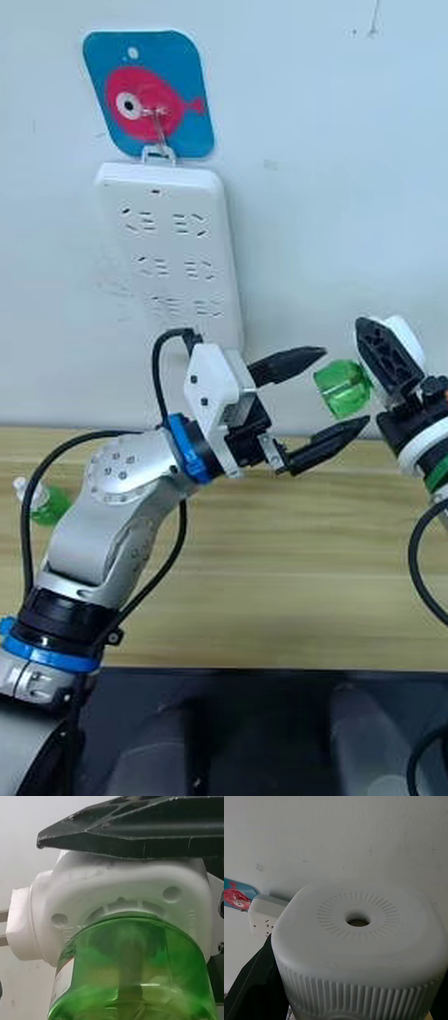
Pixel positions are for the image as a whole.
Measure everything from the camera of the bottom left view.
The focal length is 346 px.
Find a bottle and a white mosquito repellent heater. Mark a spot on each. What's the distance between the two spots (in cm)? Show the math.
Bottle: at (130, 1014), depth ≈ 8.9 cm
White mosquito repellent heater: at (109, 892), depth ≈ 9.9 cm
Difference across the image ≈ 3.4 cm
Depth difference = 9.9 - 8.9 = 1.0 cm
Straight-line distance = sqrt(difference across the image^2 + depth difference^2) = sqrt(3.4^2 + 1.0^2) = 3.5 cm
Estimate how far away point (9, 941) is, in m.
0.12
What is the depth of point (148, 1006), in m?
0.09
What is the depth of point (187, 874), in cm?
9.4
